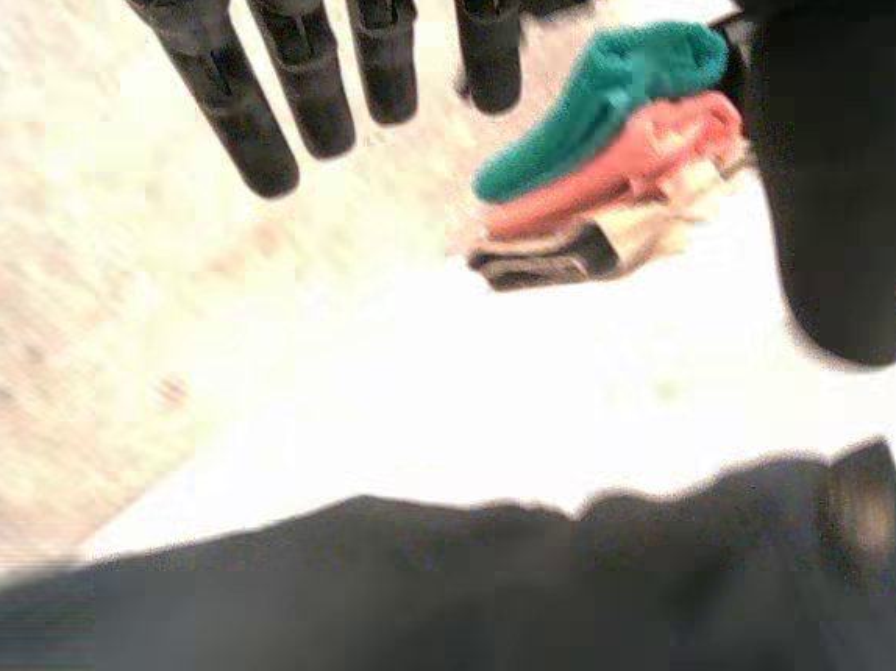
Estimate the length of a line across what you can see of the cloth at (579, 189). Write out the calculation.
Real span ≈ 25.8 cm
Edges: (492, 238), (731, 106)
Span in the image = √((731 - 492)² + (238 - 106)²) = 273 px
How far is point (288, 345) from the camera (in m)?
0.72
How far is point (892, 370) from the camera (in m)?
0.27
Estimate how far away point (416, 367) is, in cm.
55.6
